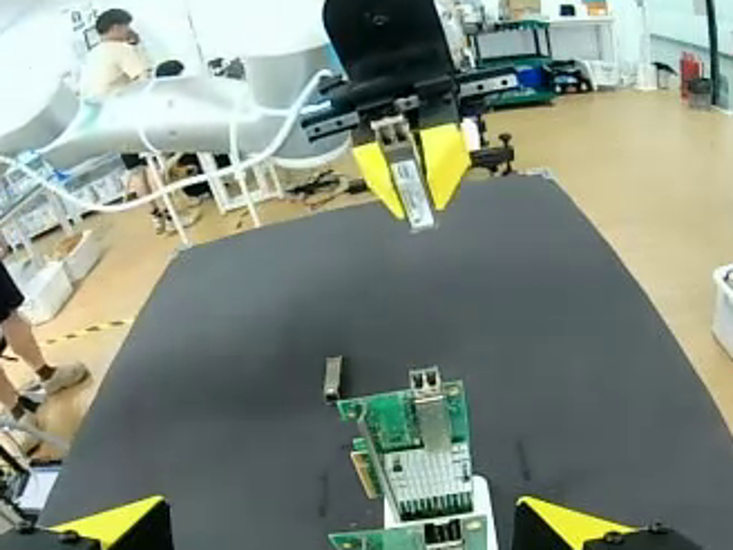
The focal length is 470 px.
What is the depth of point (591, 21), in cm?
271.3
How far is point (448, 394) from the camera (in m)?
0.232
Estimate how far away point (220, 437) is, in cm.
44.8
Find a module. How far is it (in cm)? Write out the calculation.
Location: (412, 457)
Edges: (355, 463), (467, 433)
Apparent size = sqrt((467 - 355)^2 + (463 - 433)^2) = 116 px
Real size: about 6.7 cm
Distance from the camera = focal length * real size / apparent size = 470 * 6.7 / 116 = 27.1 cm
